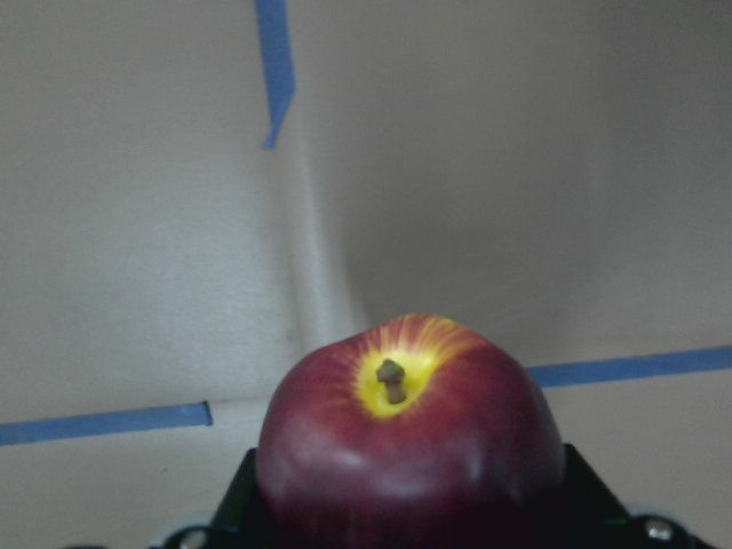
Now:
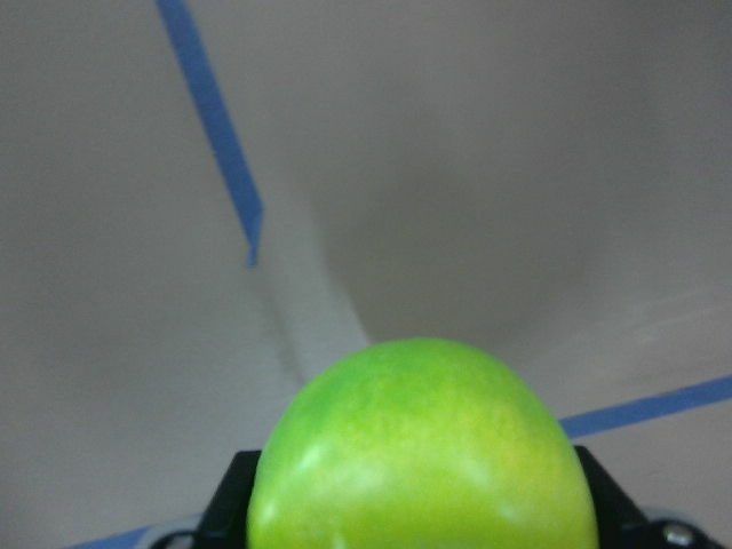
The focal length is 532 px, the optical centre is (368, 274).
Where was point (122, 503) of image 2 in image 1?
[67, 381]
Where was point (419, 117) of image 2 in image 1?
[472, 31]
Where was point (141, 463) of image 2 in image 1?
[98, 340]
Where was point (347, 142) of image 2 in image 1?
[396, 40]
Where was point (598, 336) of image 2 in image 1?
[586, 287]
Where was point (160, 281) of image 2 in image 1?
[167, 145]
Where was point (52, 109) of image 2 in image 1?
out of view
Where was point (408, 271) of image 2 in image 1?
[425, 187]
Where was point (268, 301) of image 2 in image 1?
[276, 189]
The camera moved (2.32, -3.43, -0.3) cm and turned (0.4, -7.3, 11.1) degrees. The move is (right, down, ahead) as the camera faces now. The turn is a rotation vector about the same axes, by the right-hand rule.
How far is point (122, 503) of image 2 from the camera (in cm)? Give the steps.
Match in image 1: (67, 381)
Lens distortion: small
Corrected for the turn = (67, 381) rotated by (-0.4, 7.3, -11.1) degrees = (175, 425)
Parallax in y = 425 − 503 = -78 px
Pixels from centre = 425 − 274 = 151 px
Depth = (focal length × move down − pixels from centre × move ahead) / parallax = (532 × (-3.43) − 151 × (-0.3)) / (-78) = (-1824.76 − (-45.3)) / (-78) = -1779.46 / (-78) = 22.8 cm
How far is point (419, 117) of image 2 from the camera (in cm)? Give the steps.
Match in image 1: (472, 31)
Lens distortion: small
Corrected for the turn = (472, 31) rotated by (-0.4, 7.3, -11.1) degrees = (493, 6)
Parallax in y = 6 − 117 = -111 px
Pixels from centre = 6 − 274 = -268 px
Depth = (focal length × move down − pixels from centre × move ahead) / parallax = (532 × (-3.43) − (-268) × (-0.3)) / (-111) = (-1824.76 − 80.4) / (-111) = -1905.16 / (-111) = 17.2 cm
